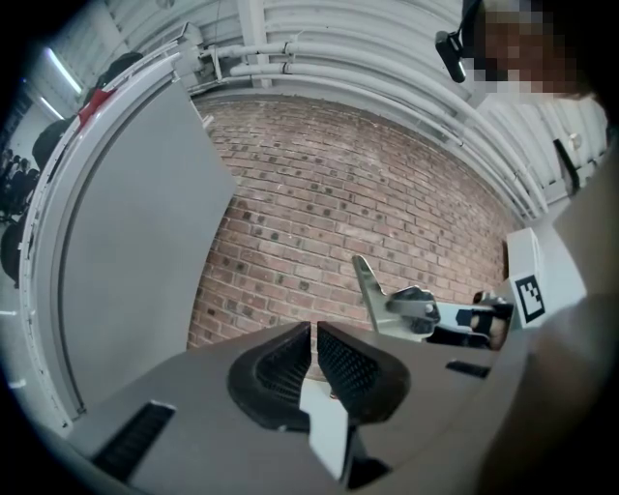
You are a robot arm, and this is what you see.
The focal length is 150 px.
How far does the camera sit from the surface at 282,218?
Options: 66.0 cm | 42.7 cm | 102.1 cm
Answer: 66.0 cm
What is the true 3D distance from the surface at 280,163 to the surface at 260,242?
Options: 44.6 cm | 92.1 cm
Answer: 44.6 cm
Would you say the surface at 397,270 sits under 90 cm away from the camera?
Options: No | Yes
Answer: Yes
